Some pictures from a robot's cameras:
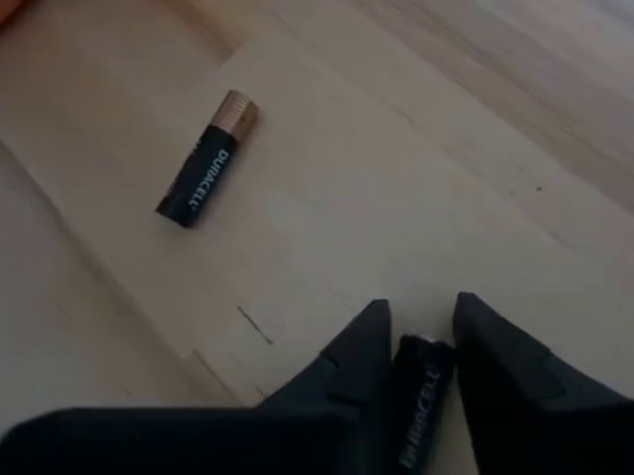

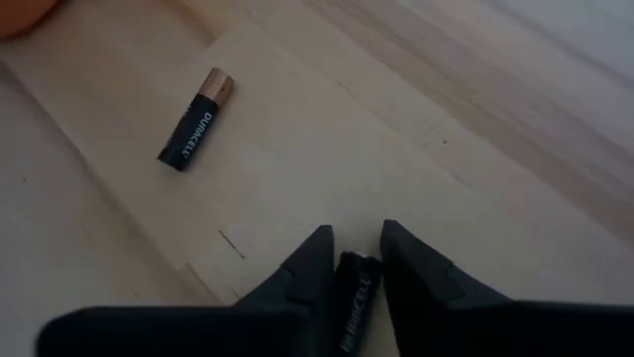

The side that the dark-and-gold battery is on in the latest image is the left.
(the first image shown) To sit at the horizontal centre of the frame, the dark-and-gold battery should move right.
